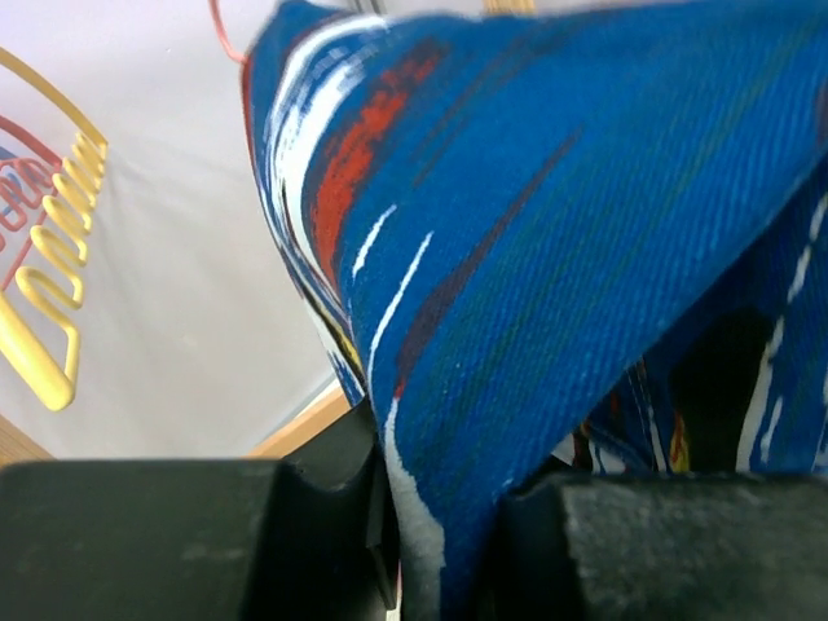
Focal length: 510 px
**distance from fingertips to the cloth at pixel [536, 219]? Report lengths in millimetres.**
The cloth at pixel [536, 219] is 79 mm away.

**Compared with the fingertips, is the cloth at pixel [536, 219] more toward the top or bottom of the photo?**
The cloth at pixel [536, 219] is nearer the top of the photo than the fingertips.

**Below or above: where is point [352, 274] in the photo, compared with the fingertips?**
Point [352, 274] appears above the fingertips in the photo.

